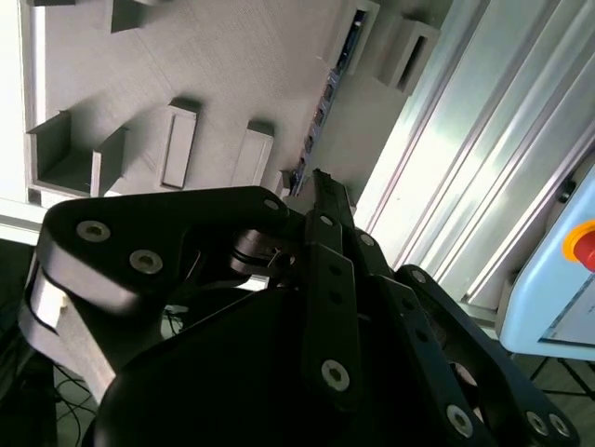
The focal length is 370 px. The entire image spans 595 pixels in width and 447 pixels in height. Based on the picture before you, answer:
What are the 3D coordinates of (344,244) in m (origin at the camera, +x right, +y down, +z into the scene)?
(0.016, 0.008, 0.124)

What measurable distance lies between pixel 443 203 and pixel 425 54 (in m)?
0.121

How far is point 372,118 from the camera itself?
23.3 centimetres

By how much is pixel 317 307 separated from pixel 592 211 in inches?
10.26

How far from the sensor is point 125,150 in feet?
0.772

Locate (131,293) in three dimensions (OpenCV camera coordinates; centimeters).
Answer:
(-3.0, 1.3, 6.7)

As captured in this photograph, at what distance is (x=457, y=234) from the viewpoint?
0.293m

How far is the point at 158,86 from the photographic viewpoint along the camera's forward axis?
215mm

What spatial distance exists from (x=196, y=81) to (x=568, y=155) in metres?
0.260

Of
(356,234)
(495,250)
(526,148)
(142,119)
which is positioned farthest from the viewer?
(495,250)

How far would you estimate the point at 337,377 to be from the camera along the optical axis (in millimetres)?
64

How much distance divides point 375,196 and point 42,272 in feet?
0.746

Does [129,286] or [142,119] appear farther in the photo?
[142,119]

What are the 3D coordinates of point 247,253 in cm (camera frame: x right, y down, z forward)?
(-1.4, 1.0, 10.9)

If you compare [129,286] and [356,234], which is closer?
[129,286]

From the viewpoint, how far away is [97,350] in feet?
0.215

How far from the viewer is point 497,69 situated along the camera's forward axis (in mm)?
228

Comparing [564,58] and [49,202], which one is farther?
[49,202]

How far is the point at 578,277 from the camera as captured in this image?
27.7 cm

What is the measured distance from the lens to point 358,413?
0.217 ft

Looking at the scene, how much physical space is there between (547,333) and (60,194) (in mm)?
383

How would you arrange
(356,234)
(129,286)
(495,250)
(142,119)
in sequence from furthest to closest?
(495,250), (142,119), (356,234), (129,286)

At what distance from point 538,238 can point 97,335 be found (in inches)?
12.95
